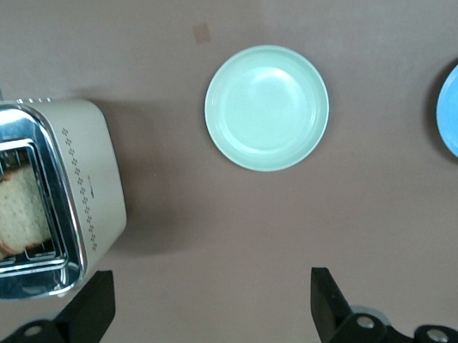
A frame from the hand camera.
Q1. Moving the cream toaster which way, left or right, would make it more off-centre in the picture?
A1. left

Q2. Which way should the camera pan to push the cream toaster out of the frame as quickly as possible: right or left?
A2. right

